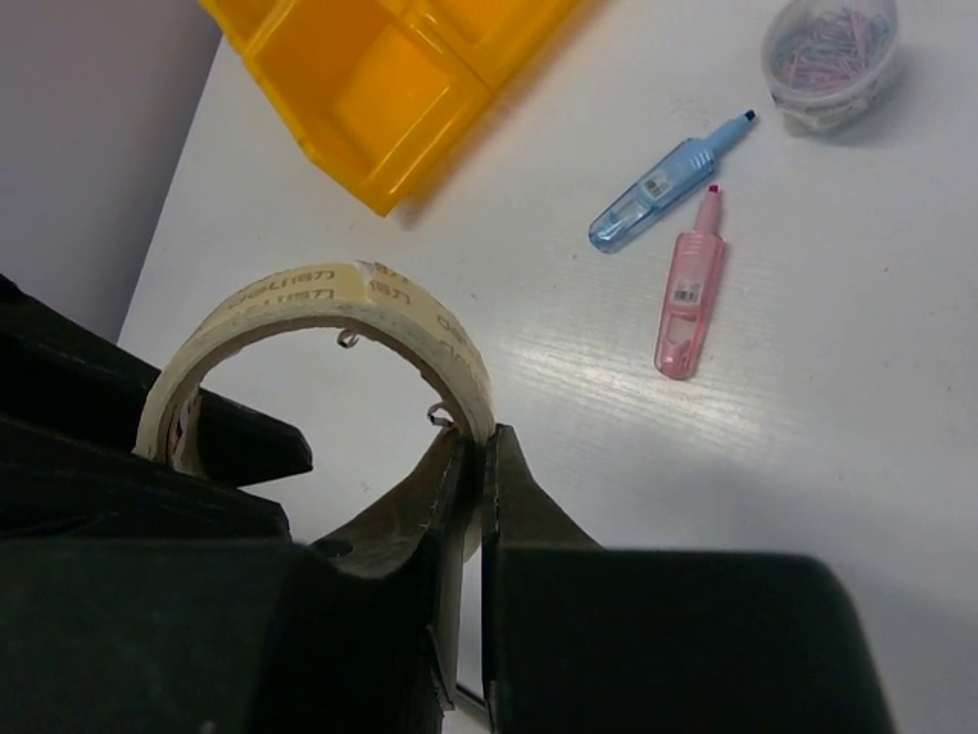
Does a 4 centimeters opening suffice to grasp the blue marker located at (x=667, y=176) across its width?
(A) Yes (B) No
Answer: A
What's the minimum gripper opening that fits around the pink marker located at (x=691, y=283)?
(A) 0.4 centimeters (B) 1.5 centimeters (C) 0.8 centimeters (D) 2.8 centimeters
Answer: D
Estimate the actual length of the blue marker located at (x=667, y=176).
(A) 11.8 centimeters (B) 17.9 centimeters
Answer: A
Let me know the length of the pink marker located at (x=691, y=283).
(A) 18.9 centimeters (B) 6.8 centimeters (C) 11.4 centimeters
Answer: C
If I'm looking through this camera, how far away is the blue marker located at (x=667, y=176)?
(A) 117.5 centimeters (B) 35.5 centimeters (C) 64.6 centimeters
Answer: B
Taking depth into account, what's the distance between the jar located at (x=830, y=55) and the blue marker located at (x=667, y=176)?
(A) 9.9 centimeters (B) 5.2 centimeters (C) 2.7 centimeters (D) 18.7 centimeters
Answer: A
